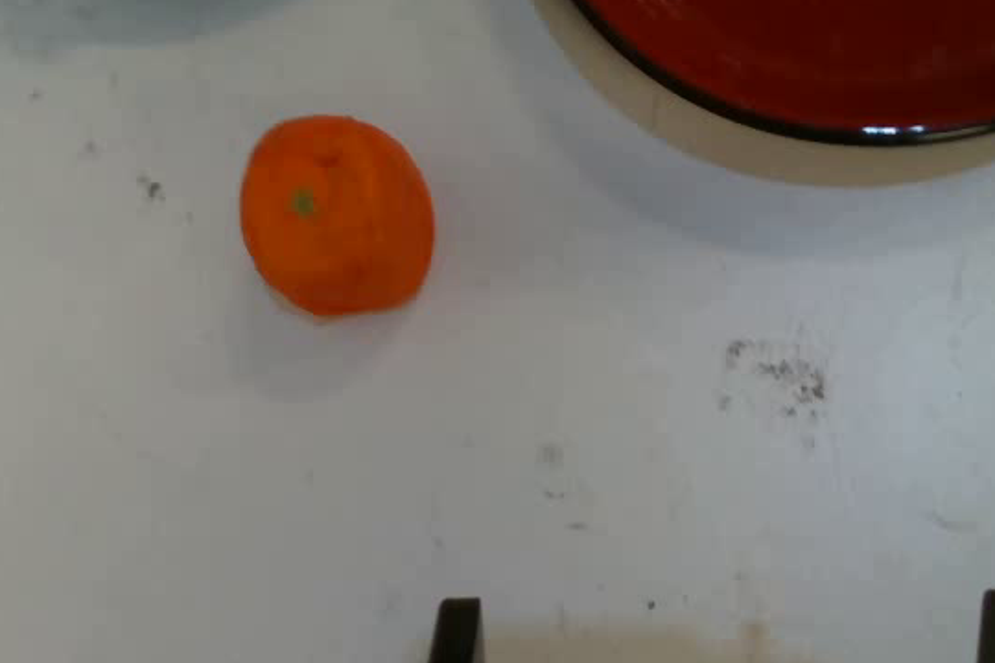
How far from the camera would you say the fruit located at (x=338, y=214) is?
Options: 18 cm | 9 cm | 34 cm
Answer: 34 cm
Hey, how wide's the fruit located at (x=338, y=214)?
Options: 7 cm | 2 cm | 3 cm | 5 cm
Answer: 7 cm
